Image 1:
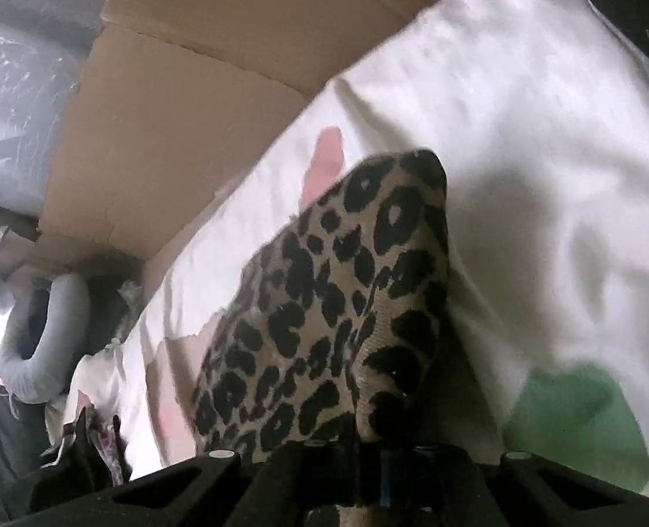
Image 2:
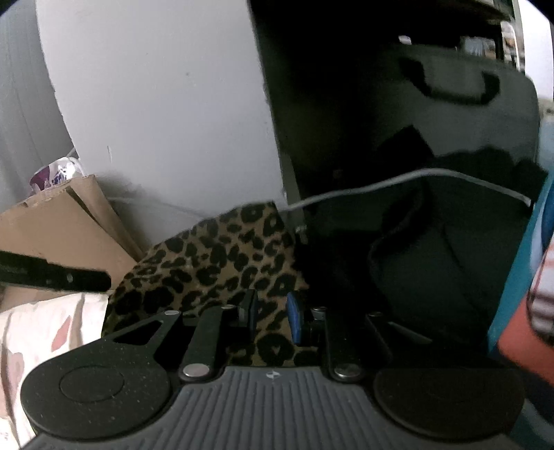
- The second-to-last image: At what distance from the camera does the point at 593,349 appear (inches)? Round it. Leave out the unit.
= 4
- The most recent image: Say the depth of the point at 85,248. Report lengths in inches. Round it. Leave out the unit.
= 11
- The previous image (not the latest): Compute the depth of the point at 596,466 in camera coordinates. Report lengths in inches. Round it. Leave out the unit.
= 4
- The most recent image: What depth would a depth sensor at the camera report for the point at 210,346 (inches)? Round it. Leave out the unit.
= 3
